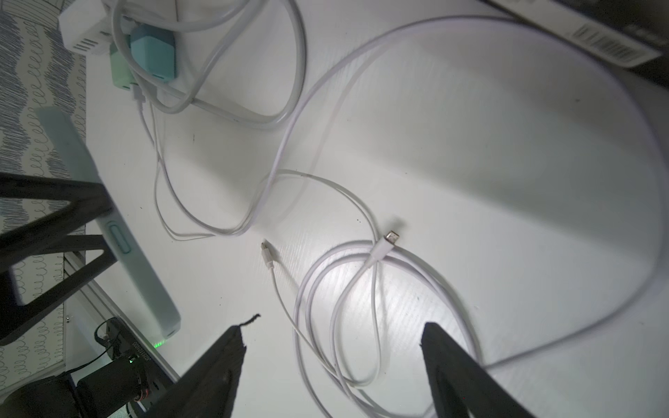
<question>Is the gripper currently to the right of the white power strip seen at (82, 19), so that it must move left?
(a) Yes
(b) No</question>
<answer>(a) Yes</answer>
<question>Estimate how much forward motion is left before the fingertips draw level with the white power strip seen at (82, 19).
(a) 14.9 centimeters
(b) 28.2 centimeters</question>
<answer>(b) 28.2 centimeters</answer>
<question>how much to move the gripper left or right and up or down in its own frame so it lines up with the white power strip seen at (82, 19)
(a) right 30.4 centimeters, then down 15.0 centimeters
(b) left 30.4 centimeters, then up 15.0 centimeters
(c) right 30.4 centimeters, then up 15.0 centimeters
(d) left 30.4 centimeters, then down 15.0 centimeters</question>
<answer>(b) left 30.4 centimeters, then up 15.0 centimeters</answer>
